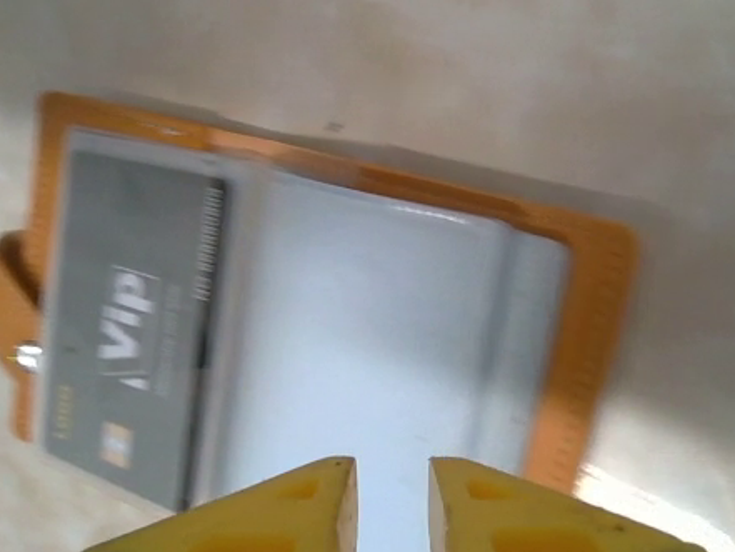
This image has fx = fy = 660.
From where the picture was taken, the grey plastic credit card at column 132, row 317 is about 17 cm away.
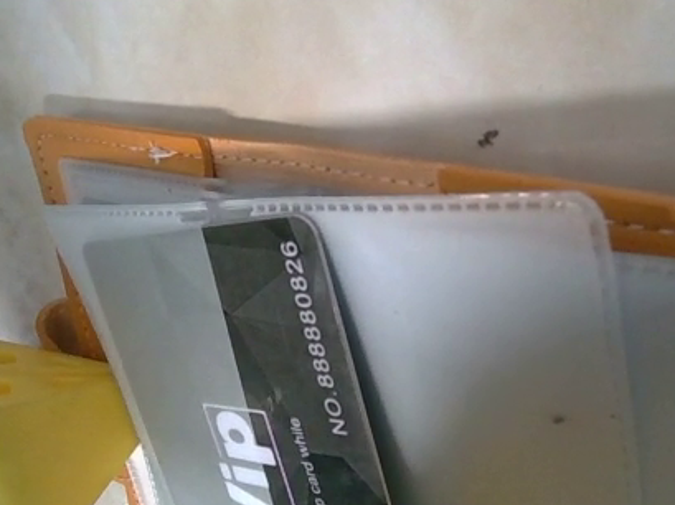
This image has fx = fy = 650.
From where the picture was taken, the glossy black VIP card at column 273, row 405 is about 10 cm away.
